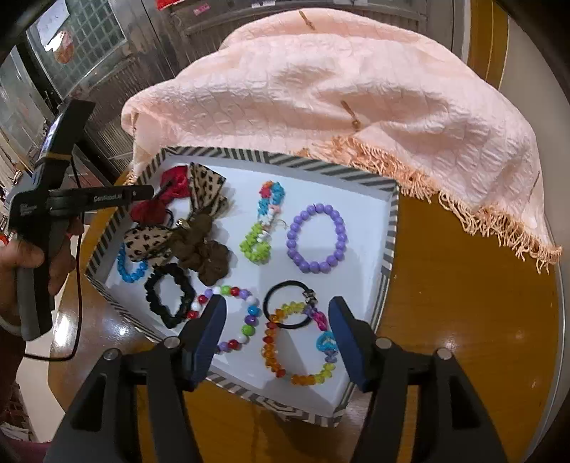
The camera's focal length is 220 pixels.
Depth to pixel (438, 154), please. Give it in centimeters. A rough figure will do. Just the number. 20
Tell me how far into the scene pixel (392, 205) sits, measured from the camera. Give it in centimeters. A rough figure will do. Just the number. 19
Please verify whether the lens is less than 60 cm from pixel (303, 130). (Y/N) Y
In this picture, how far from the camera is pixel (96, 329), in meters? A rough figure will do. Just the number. 0.21
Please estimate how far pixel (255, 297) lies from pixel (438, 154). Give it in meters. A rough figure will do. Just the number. 0.28
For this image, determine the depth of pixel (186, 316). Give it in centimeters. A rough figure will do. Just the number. 19
